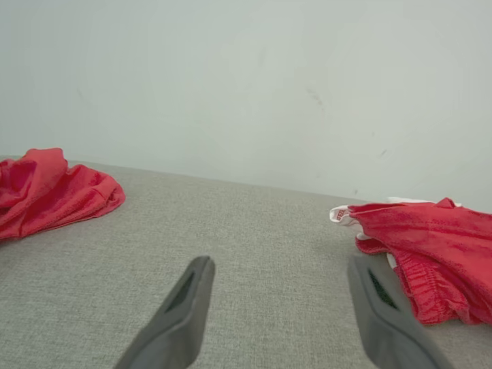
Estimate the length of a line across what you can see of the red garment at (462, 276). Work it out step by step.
Physical size ≈ 7.6 cm
Opposite edges: (455, 317), (474, 211)
Size in the image = √((474 − 455)² + (317 − 211)²) = 108 px
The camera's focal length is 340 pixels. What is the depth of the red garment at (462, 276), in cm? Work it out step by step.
Depth = focal length × physical size / size in the image = 340 × 7.6 / 108 = 23.9 cm
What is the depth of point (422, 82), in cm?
60.9
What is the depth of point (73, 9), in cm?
53.8
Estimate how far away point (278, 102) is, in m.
0.62
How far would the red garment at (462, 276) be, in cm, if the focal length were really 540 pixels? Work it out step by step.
Depth = focal length × physical size / size in the image = 540 × 7.6 / 108 = 38.0 cm
